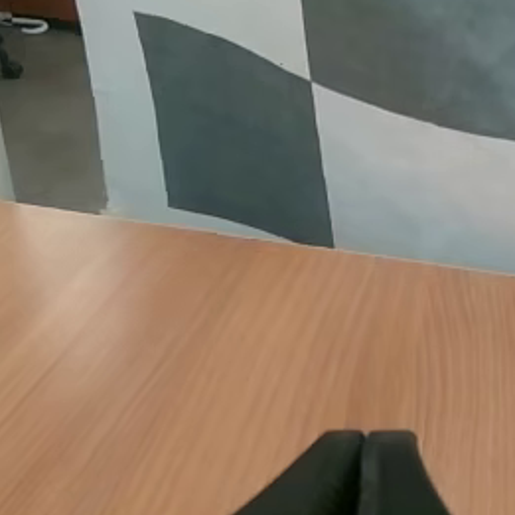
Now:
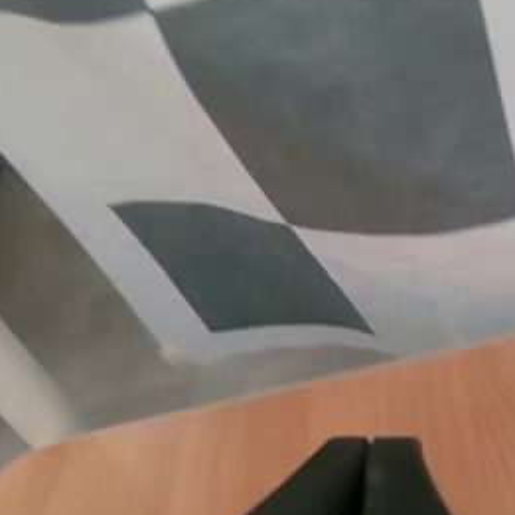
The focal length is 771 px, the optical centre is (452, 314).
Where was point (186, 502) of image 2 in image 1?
[87, 284]
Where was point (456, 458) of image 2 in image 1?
[392, 344]
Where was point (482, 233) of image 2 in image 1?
[504, 149]
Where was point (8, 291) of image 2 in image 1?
out of view
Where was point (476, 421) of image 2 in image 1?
[426, 322]
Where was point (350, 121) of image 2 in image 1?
out of view
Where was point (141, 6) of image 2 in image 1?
out of view
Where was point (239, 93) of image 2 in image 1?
out of view
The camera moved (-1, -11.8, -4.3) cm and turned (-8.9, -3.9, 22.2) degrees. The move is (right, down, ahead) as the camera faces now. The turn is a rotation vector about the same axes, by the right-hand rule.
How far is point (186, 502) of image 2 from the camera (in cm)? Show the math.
Same point in image 1: (87, 284)
Lens distortion: small
With the camera's turn undone = (87, 284) rotated by (8.9, 3.9, -22.2) degrees = (140, 296)
Disparity in y = 296 − 502 = -206 px
Pixels from centre = 296 − 314 = -18 px
Depth = (focal length × move down − pixels from centre × move ahead) ÷ disparity = (771 × (-11.8) − (-18) × (-4.3)) ÷ (-206) = (-9097.8 − 77.4) ÷ (-206) = -9175.2 ÷ (-206) = 44.5 cm
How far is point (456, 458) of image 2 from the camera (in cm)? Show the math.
Same point in image 1: (392, 344)
Lens distortion: small
With the camera's turn undone = (392, 344) rotated by (8.9, 3.9, -22.2) degrees = (436, 237)
Disparity in y = 237 − 458 = -221 px
Pixels from centre = 237 − 314 = -77 px
Depth = (focal length × move down − pixels from centre × move ahead) ÷ disparity = (771 × (-11.8) − (-77) × (-4.3)) ÷ (-221) = (-9097.8 − 331.1) ÷ (-221) = -9428.9 ÷ (-221) = 42.7 cm
